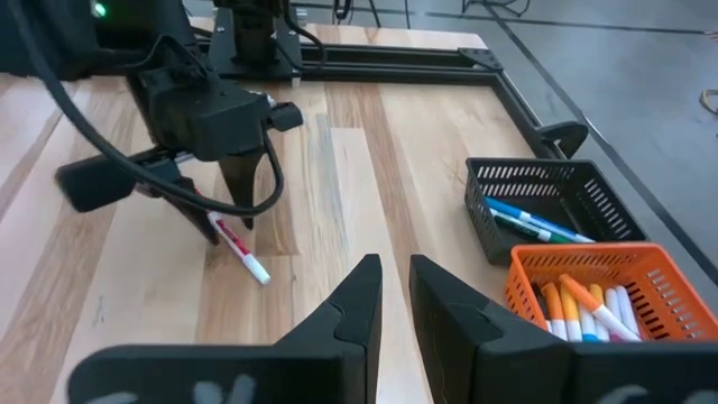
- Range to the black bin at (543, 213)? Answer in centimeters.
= 41.5
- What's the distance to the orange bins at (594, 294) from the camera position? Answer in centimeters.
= 33.9
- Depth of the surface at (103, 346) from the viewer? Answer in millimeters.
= 270
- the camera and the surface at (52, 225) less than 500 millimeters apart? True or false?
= true
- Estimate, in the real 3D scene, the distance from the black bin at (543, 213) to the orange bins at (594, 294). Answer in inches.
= 4.2
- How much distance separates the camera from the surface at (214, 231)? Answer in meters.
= 0.312
